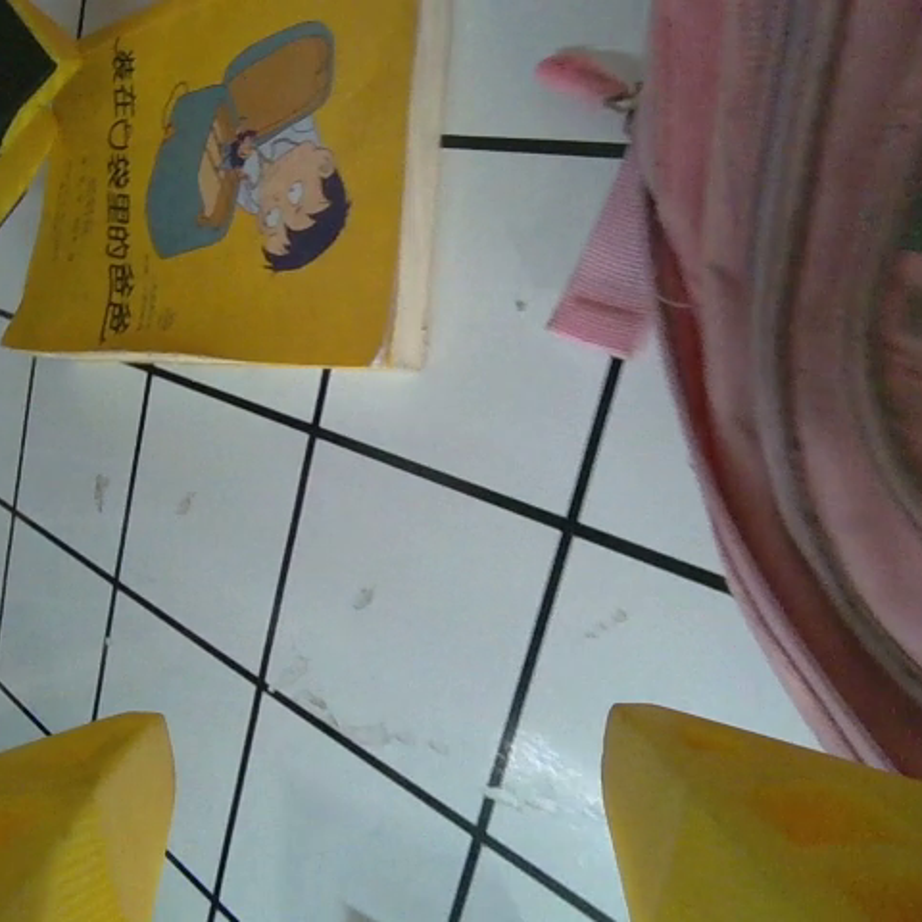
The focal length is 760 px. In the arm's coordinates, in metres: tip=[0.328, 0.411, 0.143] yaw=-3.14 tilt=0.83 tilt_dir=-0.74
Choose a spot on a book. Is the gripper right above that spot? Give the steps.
Book: at (233, 171)
Going straight down, the gripper lands at: (693, 622)
Offset right in the image ≈ -0.145 m
Offset up in the image ≈ 0.152 m
Image right, in the arm's axes = (cos(yaw), sin(yaw)) = (cos(-3.14), sin(-3.14)) = (-1.000, -0.002)
Image up, in the arm's axes = (-sin(yaw), cos(yaw)) = (0.002, -1.000)
Move = offset right * image right + offset up * image up = -0.145 * (-1.000, -0.002) + 0.152 * (0.002, -1.000) = (0.145, -0.152) m
New position = tip + move = (0.328, 0.411) + (0.145, -0.152) = (0.473, 0.259) m
Length of the move = sqrt(0.145^2 + (-0.152)^2) = 0.210 m
Lined up (within 0.02 m)? 0.210 >= 0.02, so no
